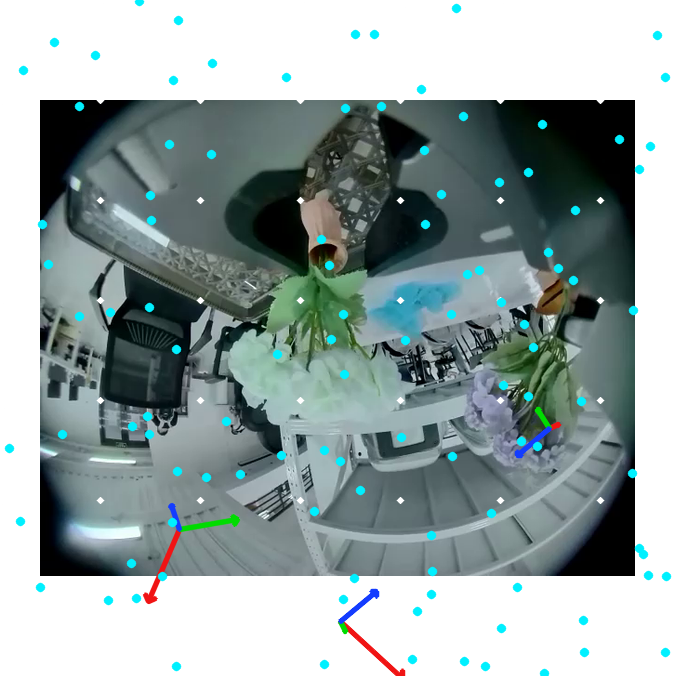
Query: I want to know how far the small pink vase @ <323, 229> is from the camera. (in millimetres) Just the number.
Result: 124
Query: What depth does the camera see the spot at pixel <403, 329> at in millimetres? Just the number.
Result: 565
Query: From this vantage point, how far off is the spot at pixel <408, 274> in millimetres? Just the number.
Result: 377
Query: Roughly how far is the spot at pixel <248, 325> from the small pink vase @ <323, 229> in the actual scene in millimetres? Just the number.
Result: 878
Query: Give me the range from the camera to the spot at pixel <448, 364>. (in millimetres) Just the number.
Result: 3199
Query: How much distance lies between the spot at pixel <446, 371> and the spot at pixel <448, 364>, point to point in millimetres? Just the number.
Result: 207
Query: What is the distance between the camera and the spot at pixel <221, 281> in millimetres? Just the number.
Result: 274
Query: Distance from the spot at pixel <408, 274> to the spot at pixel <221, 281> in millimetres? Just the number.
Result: 514
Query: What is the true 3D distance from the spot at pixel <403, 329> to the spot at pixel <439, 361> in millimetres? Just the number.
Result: 3738
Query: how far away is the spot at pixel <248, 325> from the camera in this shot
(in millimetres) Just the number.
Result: 810
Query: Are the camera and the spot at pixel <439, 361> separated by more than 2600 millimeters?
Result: Yes.
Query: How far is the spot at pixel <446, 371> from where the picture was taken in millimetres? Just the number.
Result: 3191
